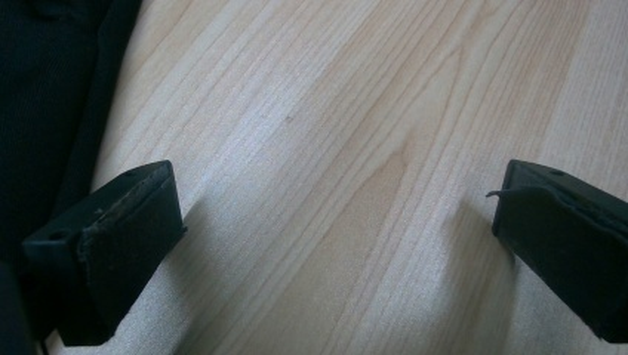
Are the camera and pixel column 451, row 37 separated by more than 5cm?
yep

Distance of pixel column 428, row 123 from the lens?
11.0cm

Could you work out the distance between pixel column 285, row 283 and pixel column 451, row 37?
11.0cm

Checking: how far is pixel column 319, row 295 from my camera right now?
8.8cm

Which lies at the greater depth: pixel column 519, row 204 or pixel column 511, row 101?
pixel column 511, row 101

